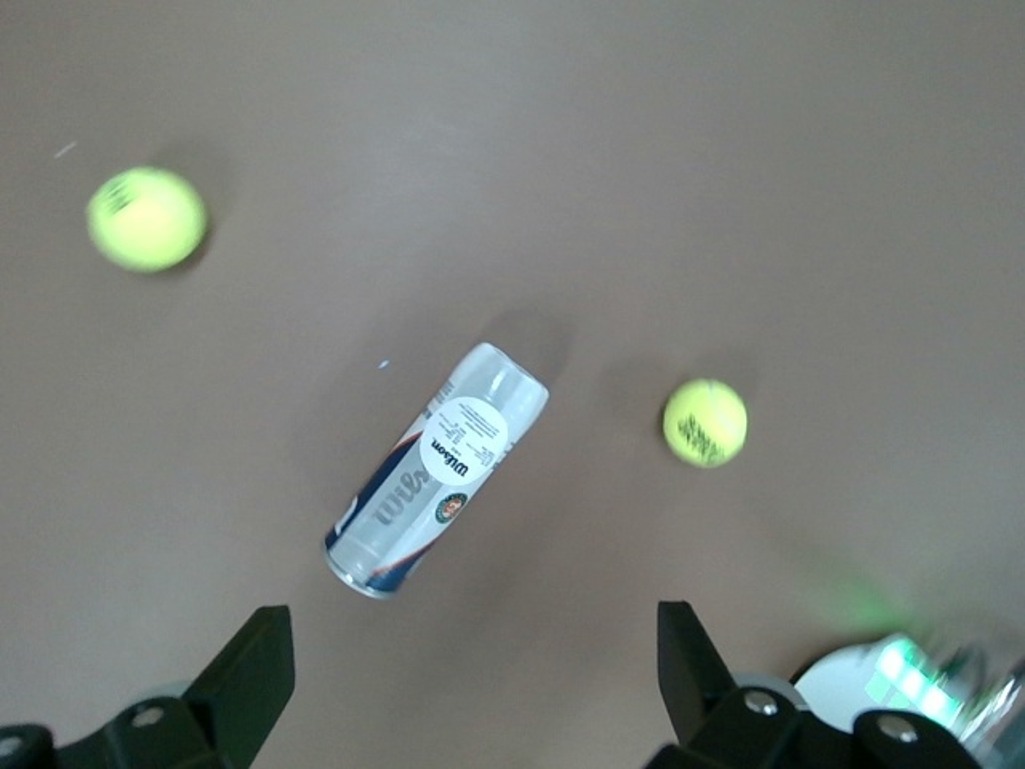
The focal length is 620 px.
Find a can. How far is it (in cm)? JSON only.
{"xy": [438, 468], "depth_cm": 46.9}
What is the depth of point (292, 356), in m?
0.508
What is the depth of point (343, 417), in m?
0.523
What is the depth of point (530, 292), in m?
0.523
